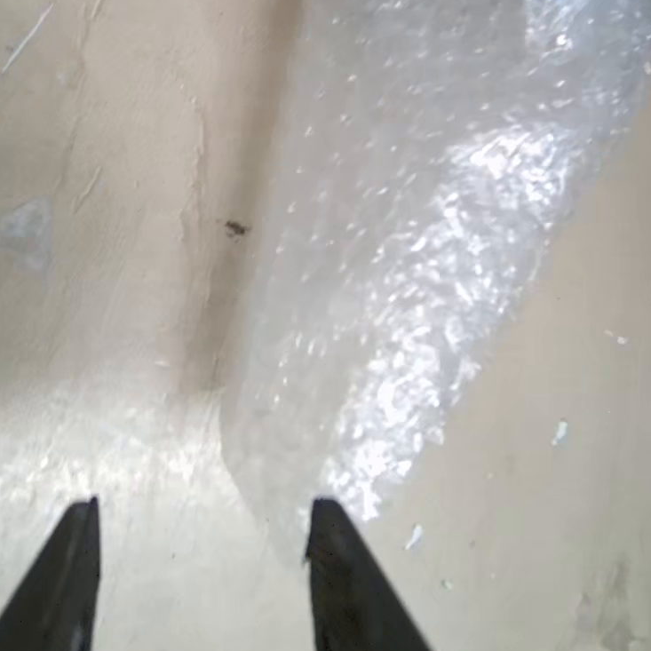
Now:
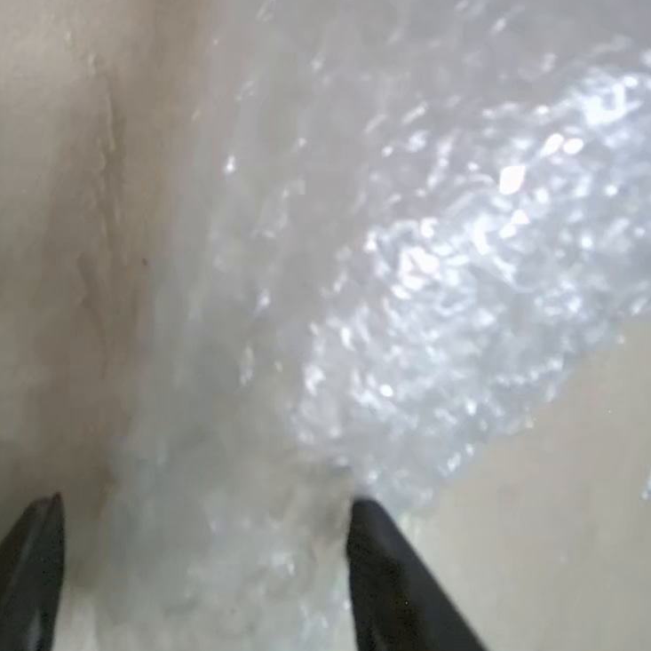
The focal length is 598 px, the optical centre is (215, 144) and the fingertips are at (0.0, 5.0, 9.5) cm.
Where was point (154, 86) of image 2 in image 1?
[228, 119]
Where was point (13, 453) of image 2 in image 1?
[142, 322]
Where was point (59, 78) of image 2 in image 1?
[175, 110]
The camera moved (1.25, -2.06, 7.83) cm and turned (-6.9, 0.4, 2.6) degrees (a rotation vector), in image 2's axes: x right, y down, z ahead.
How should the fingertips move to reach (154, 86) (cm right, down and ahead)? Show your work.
Same point in image 1: (228, 119)
Lens distortion: small
Without the rotation = (228, 119) rotated by (6.9, -0.4, -2.6) degrees = (221, 46)
Shift in x = 221 - 154 = 67 px
Pixels from centre = 221 - 215 = 6 px
Depth = (focal length * move right - pixels from centre * move ahead) / shift = (598 * 1.25 - 6 * 7.83) / 67 = (747.5 - 46.98) / 67 = 700.52 / 67 = 10.5 cm
Right of the camera = (x - centre x) * depth / focal length = (154 - 215) * 10.5 / 598 = -1.1 cm
Down from the camera = (y - centre y) * depth / focal length = (86 - 144) * 10.5 / 598 = -1.0 cm
Offset = (right, down, depth) - fingertips = (-1.1, -1.0, 10.5) - (0.0, 5.0, 9.5) = (-1.1, -6.0, 1.0) cm
Between the fingers? no
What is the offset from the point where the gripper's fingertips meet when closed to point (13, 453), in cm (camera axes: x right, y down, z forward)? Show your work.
Same point in image 1: (142, 322)
Lens distortion: small
Without the rotation = (142, 322) rotated by (6.9, -0.4, -2.6) degrees = (146, 249)
Shift in y = 249 - 453 = -204 px
Pixels from centre = 249 - 144 = 105 px
Depth = (focal length * move down - pixels from centre * move ahead) / shift = (598 * (-2.06) - 105 * 7.83) / (-204) = (-1231.88 - 822.15) / (-204) = -2054.03 / (-204) = 10.1 cm
Right of the camera: about -3.4 cm
Down from the camera: about 4.8 cm
Offset = (right, down, depth) - fingertips = (-3.4, 4.8, 10.1) - (0.0, 5.0, 9.5) = (-3.4, -0.2, 0.6) cm
Between the fingers? maybe
